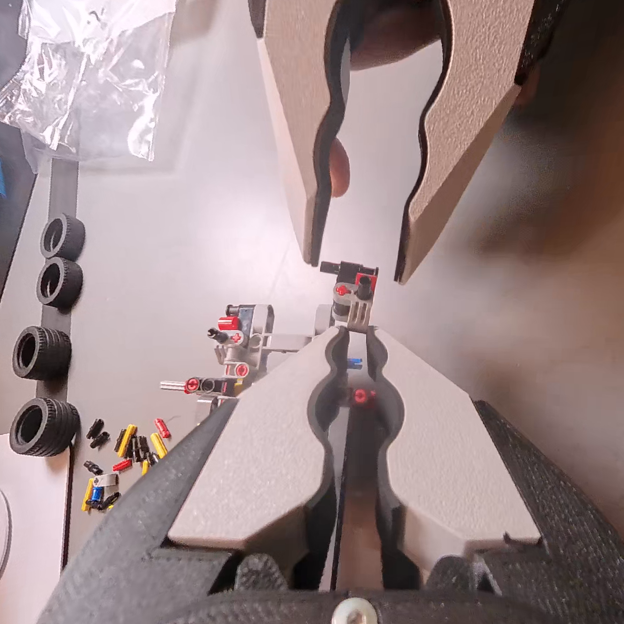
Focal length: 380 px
nearer to lens (the spot at (x=594, y=390) / the spot at (x=312, y=414)) - the spot at (x=312, y=414)
the spot at (x=388, y=326) depth value - 19.0 cm
the spot at (x=69, y=220) camera depth - 37.1 cm
true distance the spot at (x=104, y=460) to the spot at (x=187, y=478) - 25.6 cm
the spot at (x=187, y=478) z-depth - 7.4 cm
